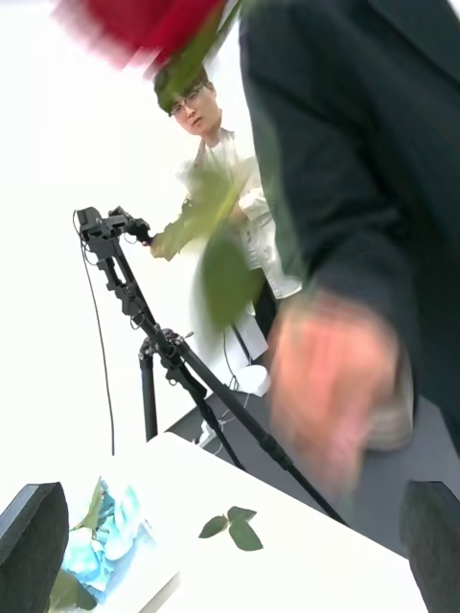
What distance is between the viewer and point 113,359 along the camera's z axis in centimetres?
228.3

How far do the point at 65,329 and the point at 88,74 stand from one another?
139.6 centimetres

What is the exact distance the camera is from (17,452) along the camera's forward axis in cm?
203.6

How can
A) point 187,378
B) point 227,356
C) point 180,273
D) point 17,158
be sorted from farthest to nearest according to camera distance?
point 227,356, point 180,273, point 17,158, point 187,378

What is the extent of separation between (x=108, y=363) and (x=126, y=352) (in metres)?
0.125

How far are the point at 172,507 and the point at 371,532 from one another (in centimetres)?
90.3

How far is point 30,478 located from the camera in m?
2.072

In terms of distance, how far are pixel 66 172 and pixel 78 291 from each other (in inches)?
25.86

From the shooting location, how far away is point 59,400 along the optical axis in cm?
214.0

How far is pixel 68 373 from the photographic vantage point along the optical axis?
2158mm

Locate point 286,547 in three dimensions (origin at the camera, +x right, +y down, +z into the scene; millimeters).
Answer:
(93, 369, 573)

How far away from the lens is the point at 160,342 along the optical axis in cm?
110.1

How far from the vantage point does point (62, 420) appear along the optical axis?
2.153m

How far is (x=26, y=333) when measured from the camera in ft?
6.688

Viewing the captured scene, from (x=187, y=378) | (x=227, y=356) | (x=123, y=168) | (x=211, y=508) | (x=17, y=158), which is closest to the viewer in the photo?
(x=211, y=508)

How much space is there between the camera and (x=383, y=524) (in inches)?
51.46

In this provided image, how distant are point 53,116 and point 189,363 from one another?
161.6 centimetres

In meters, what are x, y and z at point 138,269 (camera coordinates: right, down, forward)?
(-0.531, -0.235, 2.312)

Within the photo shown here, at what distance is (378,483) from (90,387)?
63.12 inches

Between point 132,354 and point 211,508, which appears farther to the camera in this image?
point 132,354

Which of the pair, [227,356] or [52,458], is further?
[227,356]

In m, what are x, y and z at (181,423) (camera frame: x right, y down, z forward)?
(-0.299, 0.797, 2.583)

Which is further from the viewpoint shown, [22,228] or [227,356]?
[227,356]
